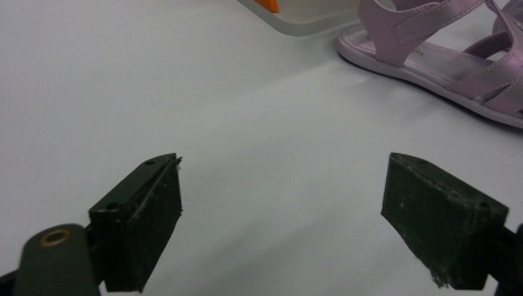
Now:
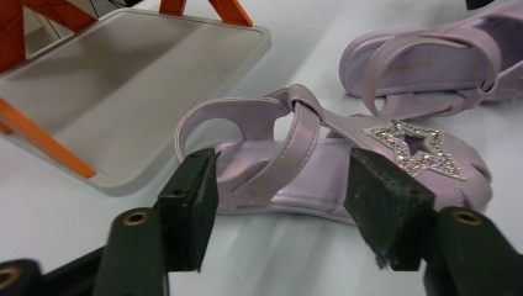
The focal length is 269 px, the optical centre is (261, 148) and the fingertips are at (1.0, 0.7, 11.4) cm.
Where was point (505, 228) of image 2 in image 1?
out of view
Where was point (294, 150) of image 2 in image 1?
[451, 8]
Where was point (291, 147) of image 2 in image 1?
[450, 5]
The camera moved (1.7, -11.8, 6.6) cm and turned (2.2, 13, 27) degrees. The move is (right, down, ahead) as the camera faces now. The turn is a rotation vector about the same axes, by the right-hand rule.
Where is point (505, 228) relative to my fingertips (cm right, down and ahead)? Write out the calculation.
Match in image 1: out of view, so can't triangulate
Depth by eye ~ 15.4 cm
Right of the camera ~ 14.1 cm
Down from the camera ~ 4.7 cm
Offset = (right, down, depth) - fingertips = (14.1, 4.7, 15.4) - (1.0, 0.7, 11.4) = (13.1, 4.0, 4.0) cm
Between the fingers? no
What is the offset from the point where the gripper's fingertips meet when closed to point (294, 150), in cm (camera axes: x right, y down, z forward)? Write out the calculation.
Match in image 1: (451, 8)
Lens distortion: small
Corrected for the turn = (451, 8) rotated by (-2.2, -13, -27) degrees = (301, -17)
Disparity in y = -17 - 150 = -167 px
Pixels from centre = -17 - 148 = -165 px
Depth = (focal length * move down - pixels from centre * move ahead) / disparity = (269 * (-11.8) - (-165) * 6.6) / (-167) = (-3174.2 - (-1089)) / (-167) = -2085.2 / (-167) = 12.5 cm
Right of the camera = (x - centre x) * depth / focal length = (294 - 261) * 12.5 / 269 = 1.5 cm
Down from the camera = (y - centre y) * depth / focal length = (150 - 148) * 12.5 / 269 = 0.1 cm
Offset = (right, down, depth) - fingertips = (1.5, 0.1, 12.5) - (1.0, 0.7, 11.4) = (0.5, -0.6, 1.1) cm
Between the fingers? maybe
